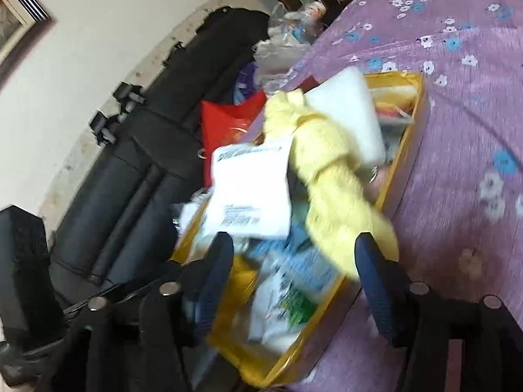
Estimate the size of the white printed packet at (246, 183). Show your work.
True size ≈ 7.0 cm
Opposite edges: (245, 237), (248, 143)
Size in pixels = √((248 − 245)² + (237 − 143)²) = 94 px
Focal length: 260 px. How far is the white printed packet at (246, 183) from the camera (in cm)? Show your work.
Depth = focal length × true size ÷ size in pixels = 260 × 7.0 ÷ 94 = 19.4 cm
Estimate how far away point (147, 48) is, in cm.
113.5
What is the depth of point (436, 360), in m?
0.045
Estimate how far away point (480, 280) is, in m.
0.132
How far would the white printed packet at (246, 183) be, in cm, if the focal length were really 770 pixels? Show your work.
Depth = focal length × true size ÷ size in pixels = 770 × 7.0 ÷ 94 = 57.3 cm
